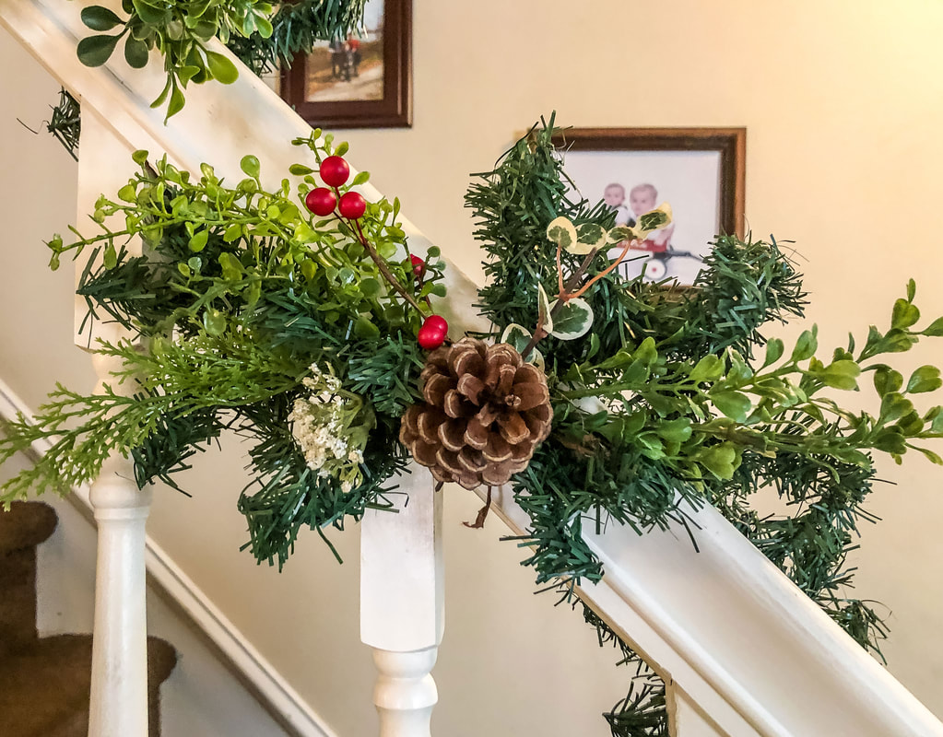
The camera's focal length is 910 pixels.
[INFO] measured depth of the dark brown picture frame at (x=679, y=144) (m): 1.10
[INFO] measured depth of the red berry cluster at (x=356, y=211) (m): 0.42
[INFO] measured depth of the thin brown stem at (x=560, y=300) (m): 0.40
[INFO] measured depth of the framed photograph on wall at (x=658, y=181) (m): 1.11
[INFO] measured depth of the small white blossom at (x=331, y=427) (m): 0.38
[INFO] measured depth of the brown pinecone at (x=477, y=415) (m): 0.38
